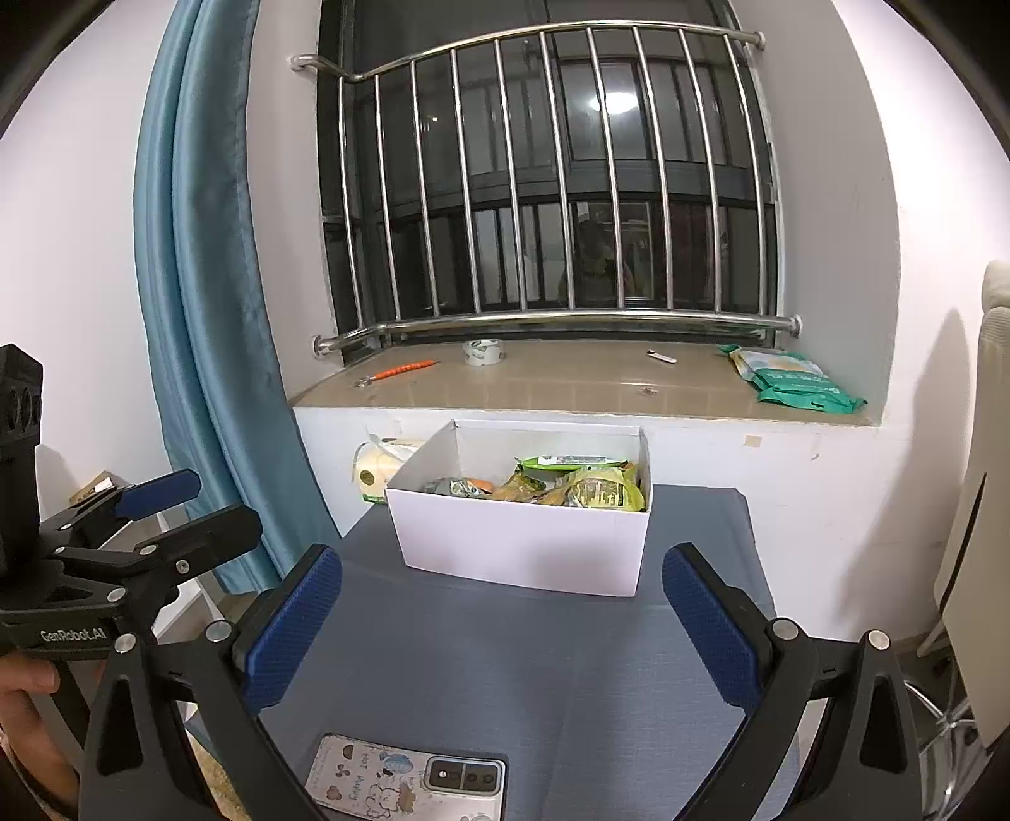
Could you tell me whether the white cardboard box would fit into a gap 0.51 metres wide? (Y/N) Y
Is it the windowsill or the white cardboard box that's closer to the camera? the white cardboard box
